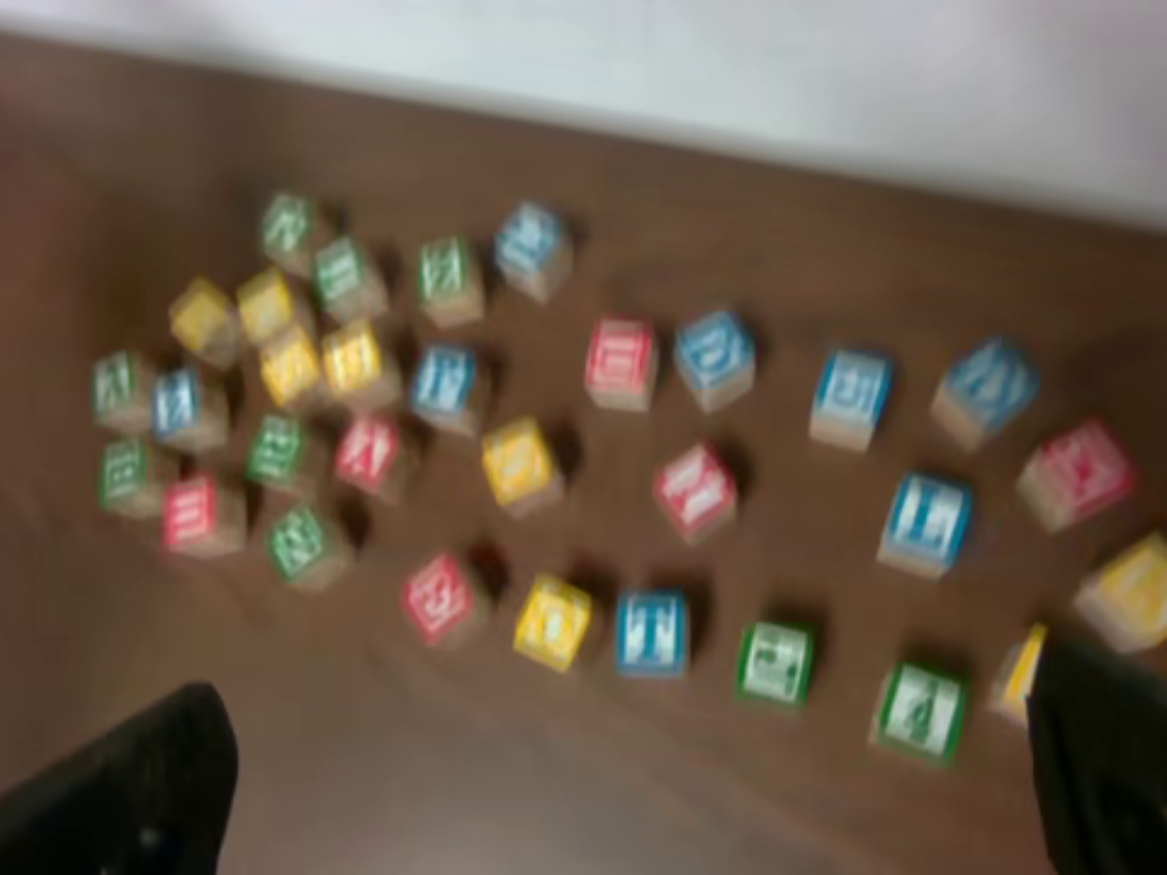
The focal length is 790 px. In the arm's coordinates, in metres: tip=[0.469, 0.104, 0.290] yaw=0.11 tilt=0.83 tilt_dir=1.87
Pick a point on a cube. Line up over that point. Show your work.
Cube: pixel (929, 518)
Going straight down, the gripper lands at: (735, 747)
Offset right in the image: about 0.093 m
Offset up in the image: about 0.094 m
Image right, in the arm's axes = (cos(yaw), sin(yaw)) = (cos(0.11), sin(0.11)) = (0.994, 0.110)
Image up, in the arm's axes = (-sin(yaw), cos(yaw)) = (-0.110, 0.994)
Move = offset right * image right + offset up * image up = 0.093 * (0.994, 0.110) + 0.094 * (-0.110, 0.994) = (0.082, 0.104) m
Target = tip + move = (0.469, 0.104) + (0.082, 0.104) = (0.551, 0.208) m
Length of the move = sqrt(0.082^2 + 0.104^2) = 0.132 m
Already lined up (within 0.02 m)? 0.132 >= 0.02, so no
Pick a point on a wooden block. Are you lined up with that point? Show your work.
Wooden block: pixel (696, 487)
Going straight down, the gripper lands at: (735, 747)
Offset right in the image: about -0.010 m
Offset up in the image: about 0.115 m
Image right, in the arm's axes = (cos(yaw), sin(yaw)) = (cos(0.11), sin(0.11)) = (0.994, 0.110)
Image up, in the arm's axes = (-sin(yaw), cos(yaw)) = (-0.110, 0.994)
Move = offset right * image right + offset up * image up = -0.010 * (0.994, 0.110) + 0.115 * (-0.110, 0.994) = (-0.023, 0.113) m
Target = tip + move = (0.469, 0.104) + (-0.023, 0.113) = (0.446, 0.217) m
Length of the move = sqrt((-0.023)^2 + 0.113^2) = 0.115 m
Lined up (within 0.02 m)? 0.115 >= 0.02, so no
